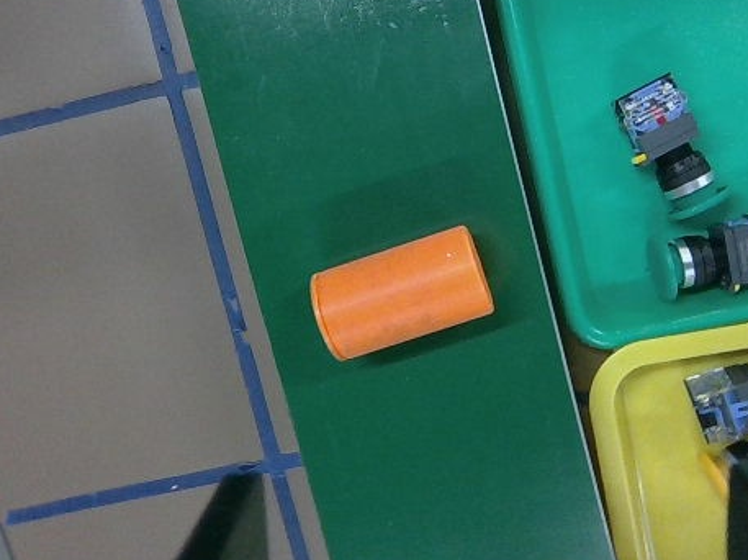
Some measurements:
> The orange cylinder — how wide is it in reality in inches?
1.7 inches.
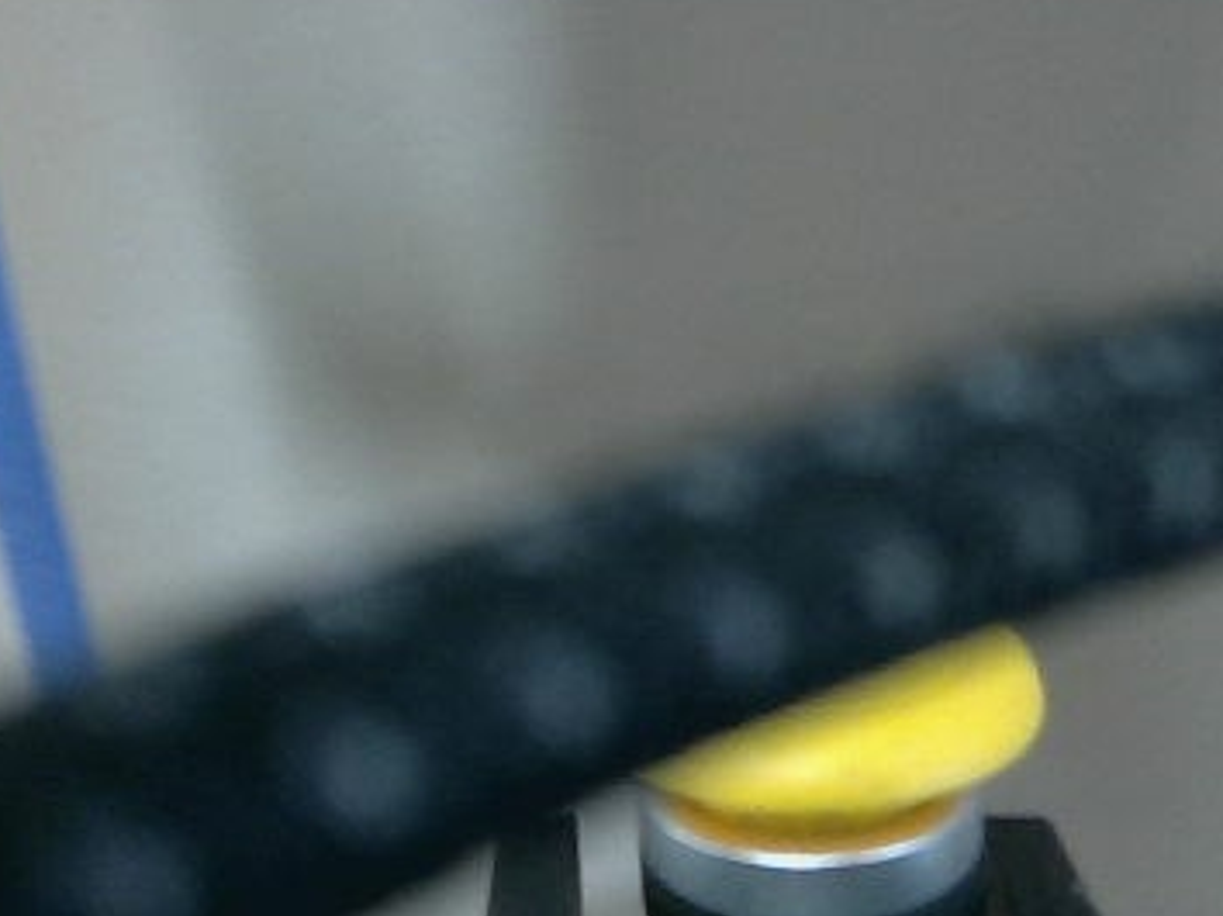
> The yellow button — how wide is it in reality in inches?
0.5 inches.
